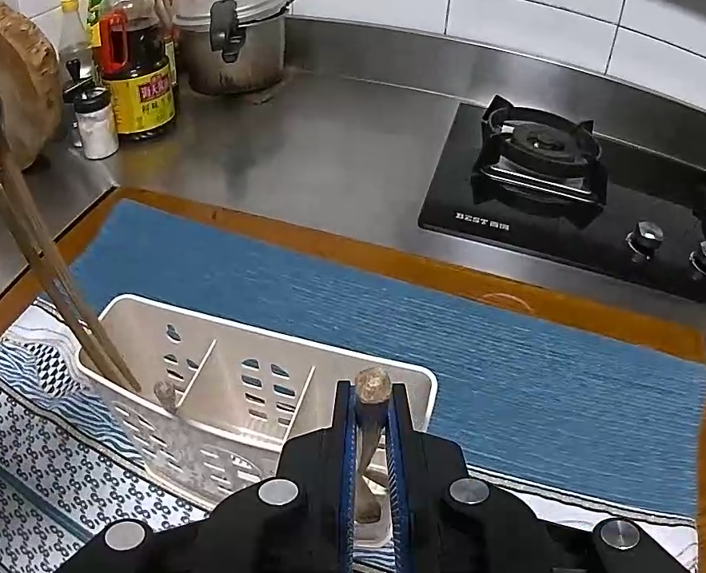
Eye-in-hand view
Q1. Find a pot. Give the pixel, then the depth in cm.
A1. (229, 38), 67.6 cm

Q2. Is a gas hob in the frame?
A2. yes

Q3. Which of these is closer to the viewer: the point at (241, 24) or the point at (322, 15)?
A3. the point at (241, 24)

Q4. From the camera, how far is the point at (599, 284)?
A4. about 55.5 cm

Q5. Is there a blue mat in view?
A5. yes

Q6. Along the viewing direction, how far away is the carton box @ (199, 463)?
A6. no carton box in this image

